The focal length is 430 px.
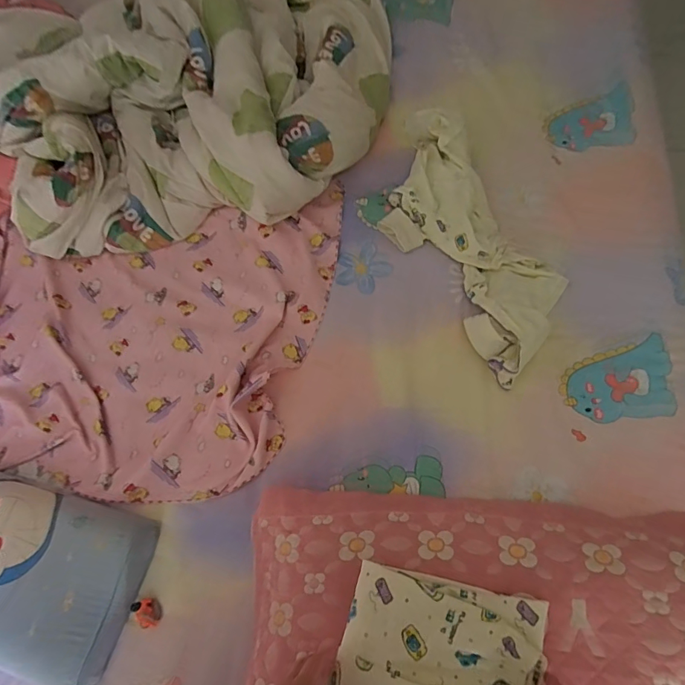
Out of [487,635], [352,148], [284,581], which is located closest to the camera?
[487,635]

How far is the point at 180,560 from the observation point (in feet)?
2.43

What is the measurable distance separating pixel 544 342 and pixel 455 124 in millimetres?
479

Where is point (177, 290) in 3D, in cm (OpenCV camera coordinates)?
(-34.6, -10.3, 98.0)

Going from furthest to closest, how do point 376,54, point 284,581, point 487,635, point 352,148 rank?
point 376,54
point 352,148
point 284,581
point 487,635

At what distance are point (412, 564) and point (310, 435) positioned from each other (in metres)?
0.30

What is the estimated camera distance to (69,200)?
37.51 inches

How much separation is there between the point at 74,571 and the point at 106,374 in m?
0.38

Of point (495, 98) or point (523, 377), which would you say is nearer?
point (523, 377)

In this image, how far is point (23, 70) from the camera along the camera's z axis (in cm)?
99.2

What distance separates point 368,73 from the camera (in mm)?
1107

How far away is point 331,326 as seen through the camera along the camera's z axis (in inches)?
34.85

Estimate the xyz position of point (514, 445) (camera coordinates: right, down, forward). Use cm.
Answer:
(30.5, 18.3, 72.4)

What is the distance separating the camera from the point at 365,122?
1.00m

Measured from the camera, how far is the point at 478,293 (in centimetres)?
83.5

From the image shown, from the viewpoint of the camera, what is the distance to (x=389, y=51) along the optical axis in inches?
45.25

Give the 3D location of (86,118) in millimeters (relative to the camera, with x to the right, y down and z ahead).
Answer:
(-553, -479, 1071)

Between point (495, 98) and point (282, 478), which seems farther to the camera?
point (495, 98)

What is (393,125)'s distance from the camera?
3.463 feet

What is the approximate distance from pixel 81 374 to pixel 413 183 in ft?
2.58

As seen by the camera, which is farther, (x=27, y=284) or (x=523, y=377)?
(x=27, y=284)

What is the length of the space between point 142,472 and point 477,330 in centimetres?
66.7

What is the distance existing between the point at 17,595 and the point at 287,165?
87.8 cm
